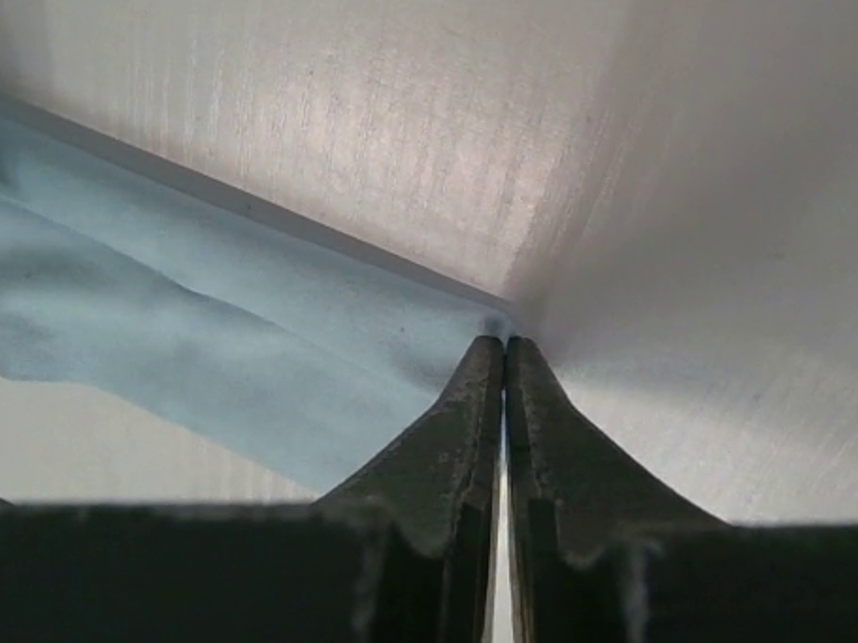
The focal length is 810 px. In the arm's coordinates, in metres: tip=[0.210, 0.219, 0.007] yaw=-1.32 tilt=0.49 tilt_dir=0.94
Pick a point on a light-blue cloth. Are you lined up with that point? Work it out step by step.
Light-blue cloth: pixel (136, 291)
Where the gripper would land: (503, 350)
Offset right in the image ≈ -0.082 m
Offset up in the image ≈ -0.003 m
Image right, in the arm's axes = (cos(yaw), sin(yaw)) = (cos(-1.32), sin(-1.32)) = (0.248, -0.969)
Image up, in the arm's axes = (-sin(yaw), cos(yaw)) = (0.969, 0.248)
Move = offset right × image right + offset up × image up = -0.082 × (0.248, -0.969) + (-0.003) × (0.969, 0.248) = (-0.023, 0.079) m
Goal = tip + move = (0.210, 0.219) + (-0.023, 0.079) = (0.187, 0.298) m
Distance to move = √((-0.023)² + 0.079²) = 0.082 m
Lined up (within 0.02 m)? 0.082 ≥ 0.02, so no
